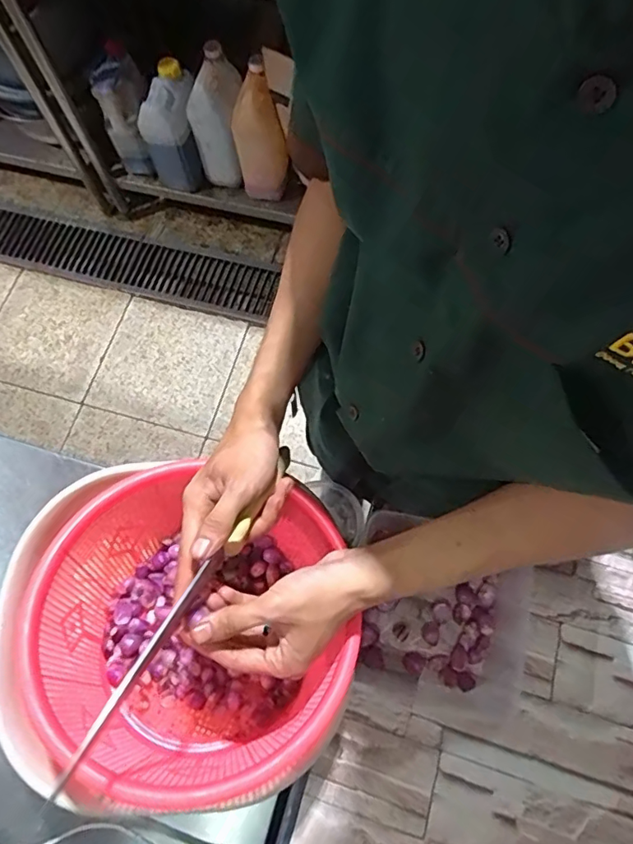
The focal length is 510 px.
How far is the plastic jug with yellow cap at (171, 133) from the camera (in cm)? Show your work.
Edge pixels: (164, 57), (180, 191)
True span: about 38.4 cm
Span in the image = sqrt((180 - 164)^2 + (191 - 57)^2) = 135 px
Distance = focal length * true span / span in the image = 510 * 38.4 / 135 = 145.1 cm
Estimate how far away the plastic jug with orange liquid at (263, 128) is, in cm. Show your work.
Edge pixels: (249, 59), (281, 198)
True span: about 39.0 cm
Span in the image = sqrt((281 - 249)^2 + (198 - 59)^2) = 143 px
Distance = focal length * true span / span in the image = 510 * 39.0 / 143 = 139.1 cm
